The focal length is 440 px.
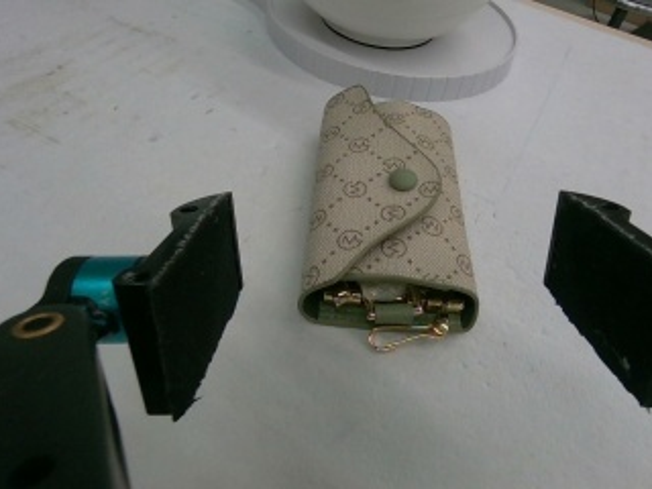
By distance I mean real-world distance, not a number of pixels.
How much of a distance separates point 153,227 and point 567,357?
16.0 centimetres

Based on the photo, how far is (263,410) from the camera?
5.25 inches

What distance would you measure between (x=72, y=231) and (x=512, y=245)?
17.4cm

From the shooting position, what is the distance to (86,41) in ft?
0.844

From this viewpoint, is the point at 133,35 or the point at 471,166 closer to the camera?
the point at 471,166

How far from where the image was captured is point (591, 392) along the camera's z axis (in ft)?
0.471

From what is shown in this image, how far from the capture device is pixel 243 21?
289 millimetres

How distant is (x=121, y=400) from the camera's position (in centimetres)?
13.2

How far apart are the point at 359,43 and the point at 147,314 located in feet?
0.758

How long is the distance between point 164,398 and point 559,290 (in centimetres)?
8.9

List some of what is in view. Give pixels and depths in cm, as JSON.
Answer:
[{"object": "beige patterned key pouch", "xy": [390, 227], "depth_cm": 14.4}]

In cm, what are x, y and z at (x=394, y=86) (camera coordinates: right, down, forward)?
(3.8, -8.8, 24.3)

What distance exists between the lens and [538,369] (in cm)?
14.8

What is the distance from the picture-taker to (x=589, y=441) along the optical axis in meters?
0.133

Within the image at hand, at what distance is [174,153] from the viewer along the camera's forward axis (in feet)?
0.663

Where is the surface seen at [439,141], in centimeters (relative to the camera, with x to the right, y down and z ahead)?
(4.9, -4.5, 18.9)

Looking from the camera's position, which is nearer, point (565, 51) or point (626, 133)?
point (626, 133)

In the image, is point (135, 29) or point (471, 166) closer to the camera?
point (471, 166)
